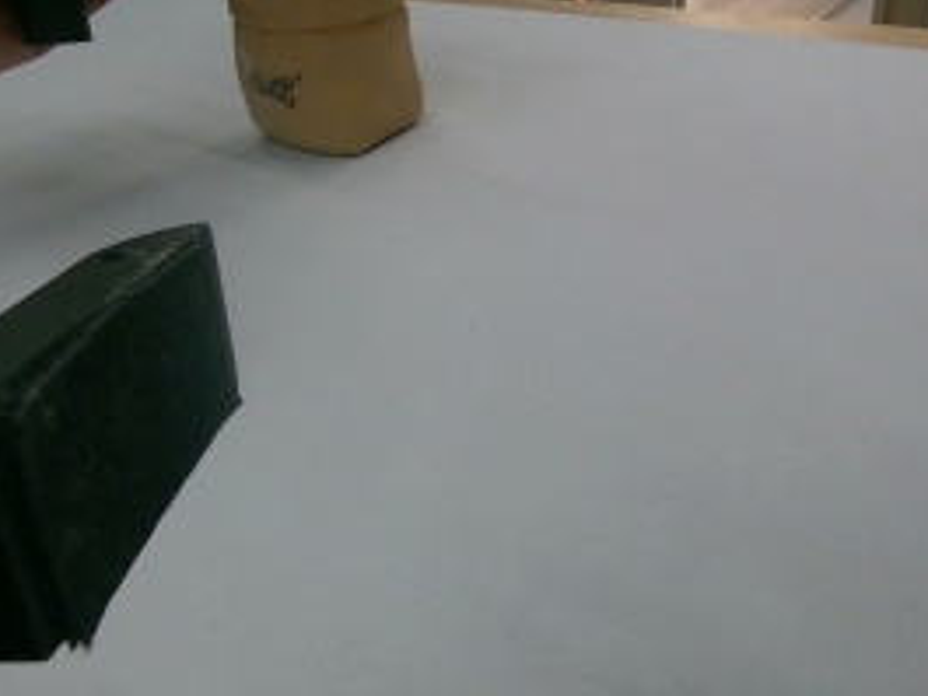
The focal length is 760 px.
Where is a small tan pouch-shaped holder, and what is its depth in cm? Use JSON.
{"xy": [327, 68], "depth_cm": 31.9}
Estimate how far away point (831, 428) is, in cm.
18.6
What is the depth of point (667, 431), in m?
0.19
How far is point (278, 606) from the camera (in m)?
0.16
